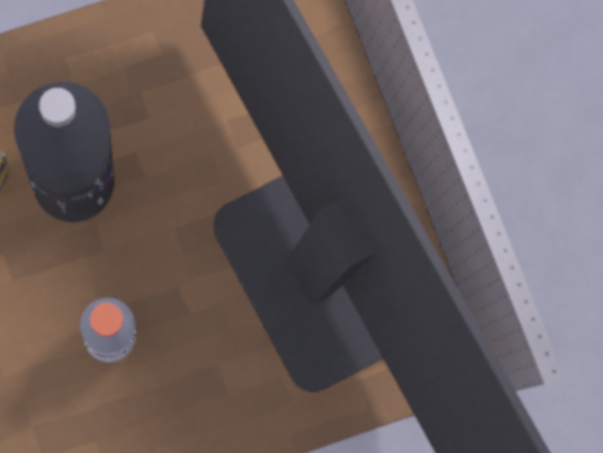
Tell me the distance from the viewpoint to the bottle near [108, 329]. 1.28 meters
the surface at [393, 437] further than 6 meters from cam no
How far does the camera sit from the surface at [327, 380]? 1.46 meters
